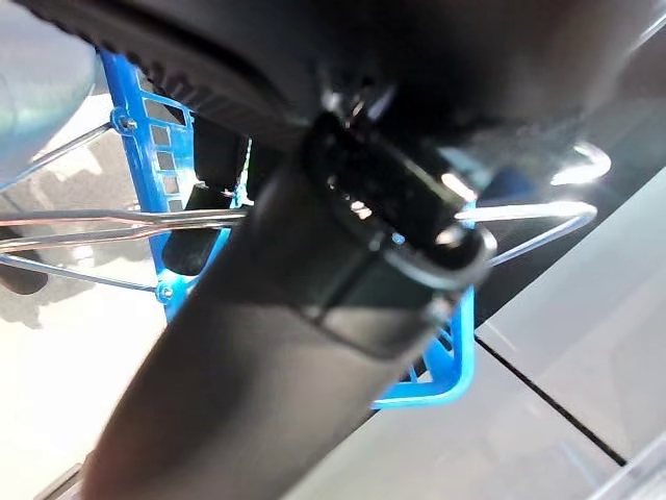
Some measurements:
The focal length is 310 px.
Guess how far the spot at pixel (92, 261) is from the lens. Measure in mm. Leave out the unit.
474
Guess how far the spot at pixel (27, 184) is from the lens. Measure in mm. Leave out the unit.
408
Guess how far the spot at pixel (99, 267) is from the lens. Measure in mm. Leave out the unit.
479
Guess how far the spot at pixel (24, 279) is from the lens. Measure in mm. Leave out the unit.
449
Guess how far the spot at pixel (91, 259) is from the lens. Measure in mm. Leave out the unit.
472
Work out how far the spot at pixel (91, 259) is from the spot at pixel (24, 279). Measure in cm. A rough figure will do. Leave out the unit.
9
